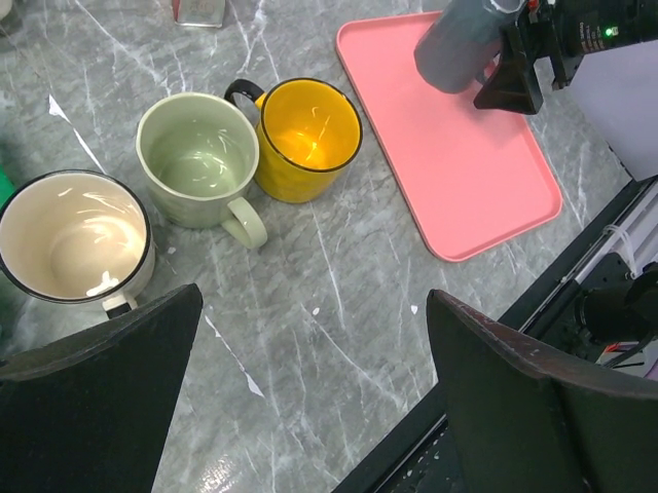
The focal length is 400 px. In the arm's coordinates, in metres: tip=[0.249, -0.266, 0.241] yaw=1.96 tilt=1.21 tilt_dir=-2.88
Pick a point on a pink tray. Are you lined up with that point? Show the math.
Pink tray: pixel (474, 175)
Where the gripper would land if lowered vertically: (235, 342)
Error right in the picture ≈ 0.267 m
Error up in the picture ≈ 0.209 m
Picture right, in the arm's axes = (cos(yaw), sin(yaw)) = (cos(1.96), sin(1.96)) = (-0.379, 0.925)
Picture up, in the arm's axes = (-sin(yaw), cos(yaw)) = (-0.925, -0.379)
Move = error right × picture right + error up × picture up = 0.267 × (-0.379, 0.925) + 0.209 × (-0.925, -0.379) = (-0.295, 0.168) m
Target = tip + move = (0.249, -0.266) + (-0.295, 0.168) = (-0.046, -0.098) m
Distance to move = √((-0.295)² + 0.168²) = 0.339 m
Lined up (within 0.02 m)? 0.339 ≥ 0.02, so no
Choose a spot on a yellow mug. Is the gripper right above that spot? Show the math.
Yellow mug: pixel (309, 130)
Where the gripper would land if lowered vertically: (235, 342)
Error right in the picture ≈ 0.052 m
Error up in the picture ≈ 0.205 m
Picture right, in the arm's axes = (cos(yaw), sin(yaw)) = (cos(1.96), sin(1.96)) = (-0.379, 0.925)
Picture up, in the arm's axes = (-sin(yaw), cos(yaw)) = (-0.925, -0.379)
Move = error right × picture right + error up × picture up = 0.052 × (-0.379, 0.925) + 0.205 × (-0.925, -0.379) = (-0.209, -0.030) m
Target = tip + move = (0.249, -0.266) + (-0.209, -0.030) = (0.040, -0.296) m
Distance to move = √((-0.209)² + (-0.030)²) = 0.211 m
Lined up (within 0.02 m)? 0.211 ≥ 0.02, so no
